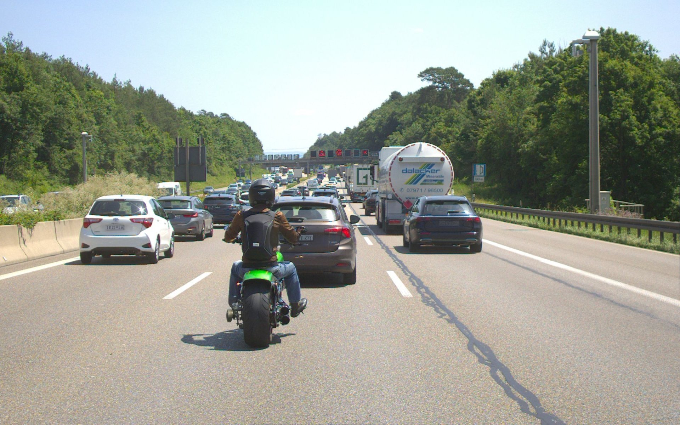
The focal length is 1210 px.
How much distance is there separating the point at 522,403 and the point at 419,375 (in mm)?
1502

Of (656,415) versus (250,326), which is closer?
(656,415)

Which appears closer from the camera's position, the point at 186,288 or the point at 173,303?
the point at 173,303

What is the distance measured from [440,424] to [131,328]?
6403 millimetres

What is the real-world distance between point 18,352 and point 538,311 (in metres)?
7.11

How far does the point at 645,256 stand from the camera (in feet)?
98.2

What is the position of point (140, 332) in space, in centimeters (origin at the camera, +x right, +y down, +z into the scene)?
(-215, 135, 1325)

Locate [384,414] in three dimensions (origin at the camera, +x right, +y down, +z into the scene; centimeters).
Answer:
(32, 142, 837)

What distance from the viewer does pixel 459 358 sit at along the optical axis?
11220 mm

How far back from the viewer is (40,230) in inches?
1102

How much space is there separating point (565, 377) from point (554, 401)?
1.16 meters

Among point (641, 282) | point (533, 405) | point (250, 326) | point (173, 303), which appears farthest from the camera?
point (641, 282)

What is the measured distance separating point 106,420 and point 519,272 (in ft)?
53.2

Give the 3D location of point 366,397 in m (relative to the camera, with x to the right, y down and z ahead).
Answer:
(0.21, 1.42, 9.13)

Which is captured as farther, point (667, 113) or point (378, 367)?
point (667, 113)

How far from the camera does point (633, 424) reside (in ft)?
26.5

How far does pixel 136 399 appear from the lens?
8979 millimetres

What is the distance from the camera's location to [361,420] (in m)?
8.25

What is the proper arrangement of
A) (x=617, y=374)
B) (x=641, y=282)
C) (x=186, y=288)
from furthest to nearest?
(x=641, y=282) > (x=186, y=288) > (x=617, y=374)

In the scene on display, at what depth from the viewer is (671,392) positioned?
9.38 metres

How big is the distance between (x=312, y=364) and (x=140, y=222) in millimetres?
15191

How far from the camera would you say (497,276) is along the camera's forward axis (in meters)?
22.4

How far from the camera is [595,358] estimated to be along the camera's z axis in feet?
37.4
